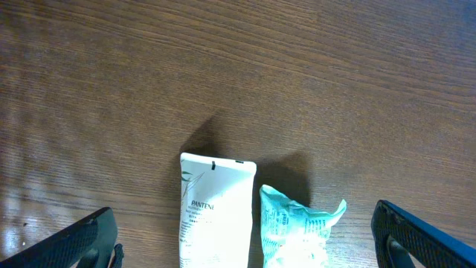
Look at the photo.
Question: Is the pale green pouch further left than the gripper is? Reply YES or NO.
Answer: NO

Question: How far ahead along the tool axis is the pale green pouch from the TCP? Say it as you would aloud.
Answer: eight centimetres

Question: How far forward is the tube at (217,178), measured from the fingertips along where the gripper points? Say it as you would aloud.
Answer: ten centimetres

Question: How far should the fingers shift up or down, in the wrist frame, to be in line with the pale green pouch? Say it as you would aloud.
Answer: down by nine centimetres

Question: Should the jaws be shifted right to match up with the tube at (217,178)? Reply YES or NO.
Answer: NO

